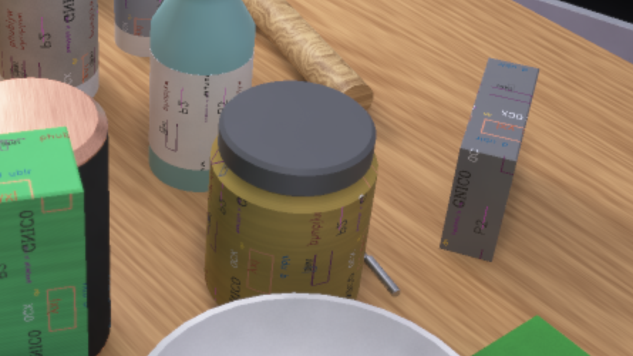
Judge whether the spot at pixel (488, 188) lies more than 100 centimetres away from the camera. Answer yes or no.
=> No
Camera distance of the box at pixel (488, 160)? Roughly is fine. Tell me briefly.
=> I'd estimate 56 centimetres.
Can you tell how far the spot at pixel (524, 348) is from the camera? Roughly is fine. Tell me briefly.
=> 52 centimetres, roughly.
